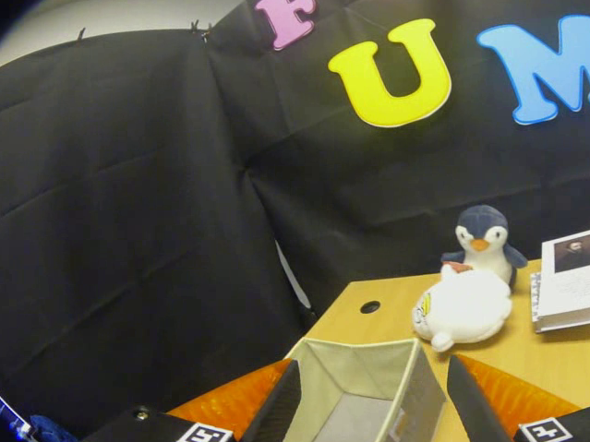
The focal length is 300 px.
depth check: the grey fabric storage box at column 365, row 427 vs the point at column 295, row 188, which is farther The point at column 295, row 188
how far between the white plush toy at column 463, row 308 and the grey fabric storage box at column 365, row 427 0.281 m
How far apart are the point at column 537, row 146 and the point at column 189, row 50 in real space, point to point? 1.292 m
